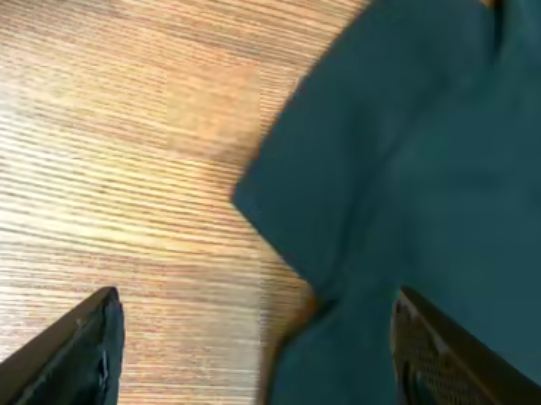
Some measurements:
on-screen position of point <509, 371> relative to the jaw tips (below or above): below
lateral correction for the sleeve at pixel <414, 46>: right
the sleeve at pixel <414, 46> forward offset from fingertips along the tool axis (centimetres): 18.3
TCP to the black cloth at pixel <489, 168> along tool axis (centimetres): 16.7
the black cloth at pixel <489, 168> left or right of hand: right
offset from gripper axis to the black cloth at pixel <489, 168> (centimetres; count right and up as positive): (13.1, -6.1)
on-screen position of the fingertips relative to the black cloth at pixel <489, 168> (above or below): below
